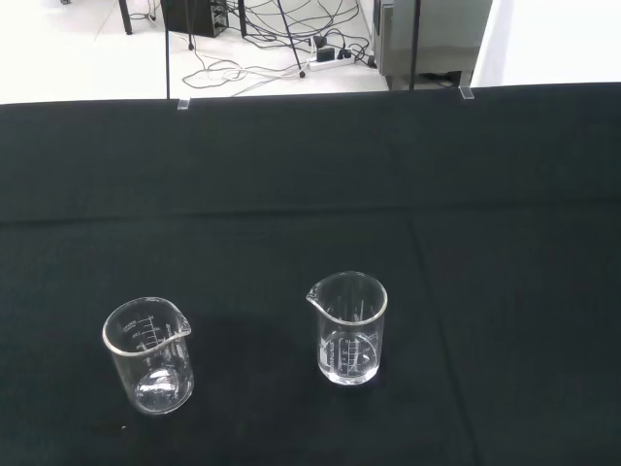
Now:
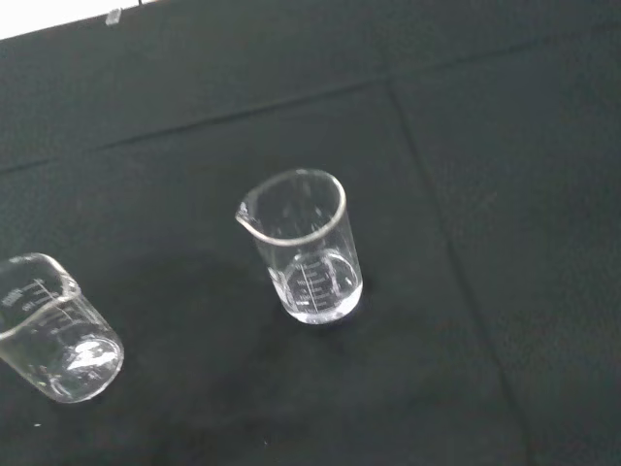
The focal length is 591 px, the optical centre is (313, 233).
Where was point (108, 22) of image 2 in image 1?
[179, 108]
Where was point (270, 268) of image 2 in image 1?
[321, 337]
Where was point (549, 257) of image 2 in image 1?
[515, 366]
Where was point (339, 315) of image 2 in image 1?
[361, 381]
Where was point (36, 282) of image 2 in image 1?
[148, 318]
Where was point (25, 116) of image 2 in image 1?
[109, 176]
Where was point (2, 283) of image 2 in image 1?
[126, 315]
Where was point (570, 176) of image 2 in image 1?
[534, 309]
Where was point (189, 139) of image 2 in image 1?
[248, 223]
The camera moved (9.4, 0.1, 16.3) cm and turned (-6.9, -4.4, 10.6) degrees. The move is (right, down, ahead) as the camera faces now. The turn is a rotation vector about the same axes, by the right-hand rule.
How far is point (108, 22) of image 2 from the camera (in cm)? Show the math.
Match in image 1: (179, 108)
Lens distortion: small
Corrected for the turn = (179, 108) rotated by (6.9, 4.4, -10.6) degrees = (195, 58)
Disparity in x = 195 − 108 = 87 px
Pixels from centre = 195 − 313 = -118 px
Depth = (focal length × move right − pixels from centre × move ahead) / disparity = (591 × 9.4 − (-118) × 16.3) / 87 = (5555.4 − (-1923.4)) / 87 = 7478.8 / 87 = 86.0 cm
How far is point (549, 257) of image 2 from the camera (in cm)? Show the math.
Match in image 1: (515, 366)
Lens distortion: small
Corrected for the turn = (515, 366) rotated by (6.9, 4.4, -10.6) degrees = (578, 252)
Disparity in x = 578 − 549 = 29 px
Pixels from centre = 578 − 313 = 265 px
Depth = (focal length × move right − pixels from centre × move ahead) / disparity = (591 × 9.4 − 265 × 16.3) / 29 = (5555.4 − 4319.5) / 29 = 1235.9 / 29 = 42.6 cm
